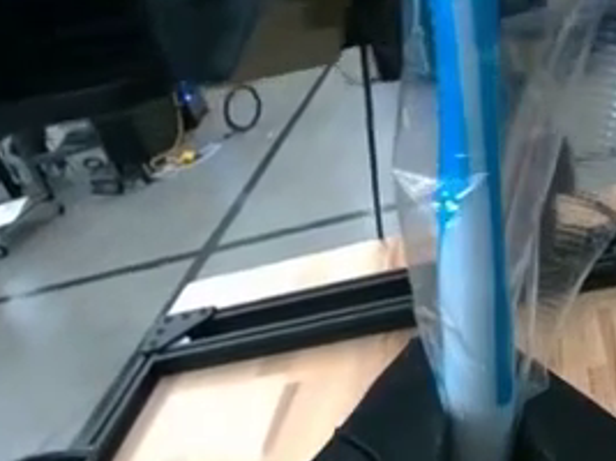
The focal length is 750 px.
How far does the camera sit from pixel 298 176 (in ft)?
11.993

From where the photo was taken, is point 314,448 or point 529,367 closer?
point 529,367

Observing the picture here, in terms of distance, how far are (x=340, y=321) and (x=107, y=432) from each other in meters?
0.215

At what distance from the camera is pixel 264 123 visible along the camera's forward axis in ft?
15.135

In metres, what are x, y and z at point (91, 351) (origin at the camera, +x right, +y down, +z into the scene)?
(-0.770, 0.439, 2.795)

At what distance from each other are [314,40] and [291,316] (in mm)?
611

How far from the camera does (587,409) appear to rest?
79 mm

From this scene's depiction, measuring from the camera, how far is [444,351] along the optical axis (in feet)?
0.282

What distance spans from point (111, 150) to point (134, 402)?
3885mm

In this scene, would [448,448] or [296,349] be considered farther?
[296,349]

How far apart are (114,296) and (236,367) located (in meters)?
2.591

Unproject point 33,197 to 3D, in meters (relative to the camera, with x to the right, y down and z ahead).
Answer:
(-1.537, -0.187, 4.448)

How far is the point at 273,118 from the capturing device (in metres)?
4.569

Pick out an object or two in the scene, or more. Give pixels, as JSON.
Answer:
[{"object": "wrapped toothbrush", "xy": [446, 169]}]

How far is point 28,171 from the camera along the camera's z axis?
181.21 inches

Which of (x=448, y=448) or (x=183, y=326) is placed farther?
(x=183, y=326)

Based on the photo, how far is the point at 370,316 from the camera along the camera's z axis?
0.650 meters

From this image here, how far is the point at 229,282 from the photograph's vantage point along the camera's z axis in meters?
0.824
